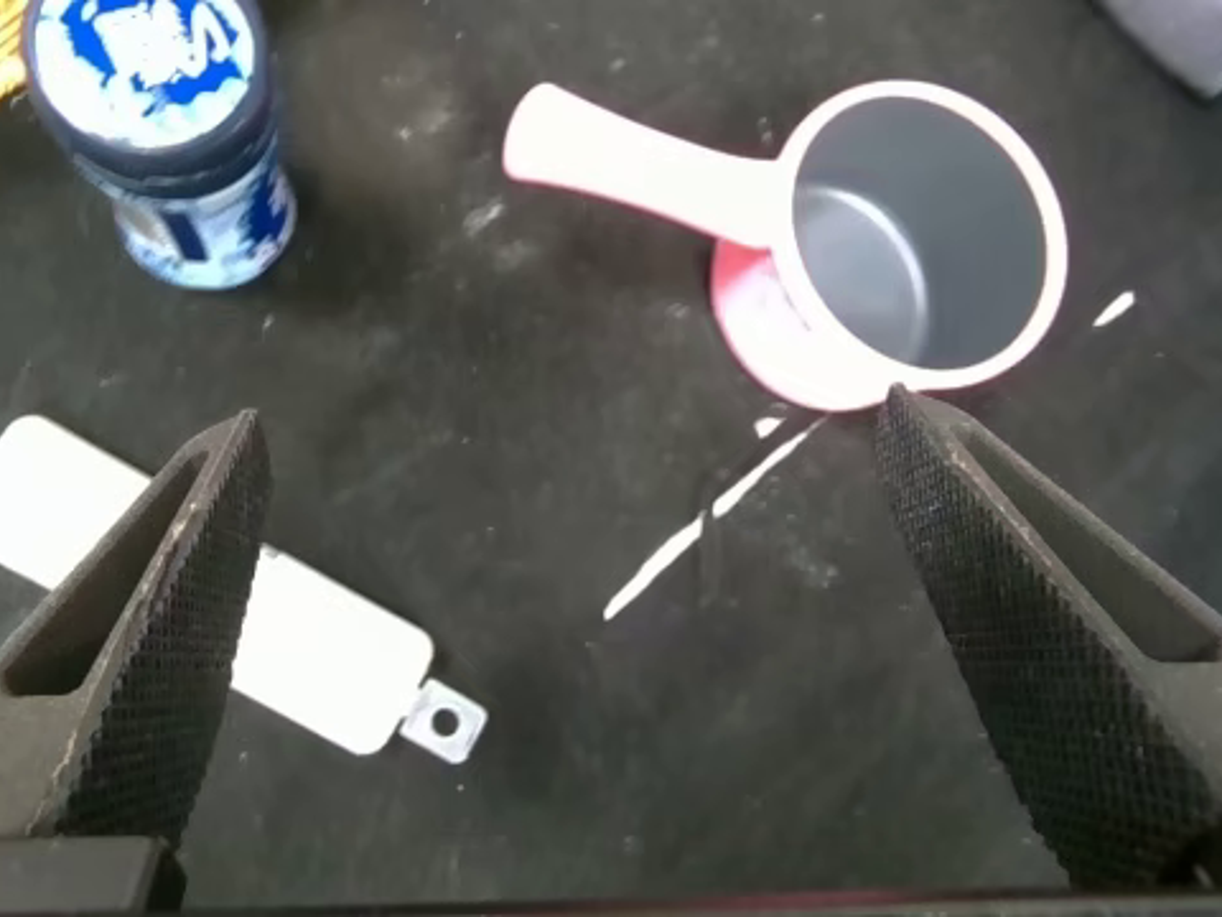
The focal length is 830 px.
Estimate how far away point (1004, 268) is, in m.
0.244
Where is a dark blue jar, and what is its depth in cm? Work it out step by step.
Pixel: (151, 77)
Endpoints: (69, 154), (274, 119)
Span in the image = sqrt((274 - 69)^2 + (154 - 119)^2) = 208 px
Physical span ≈ 4.2 cm
Depth = focal length * physical span / span in the image = 830 * 4.2 / 208 = 16.8 cm
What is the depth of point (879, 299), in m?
0.276
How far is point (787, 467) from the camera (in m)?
0.265
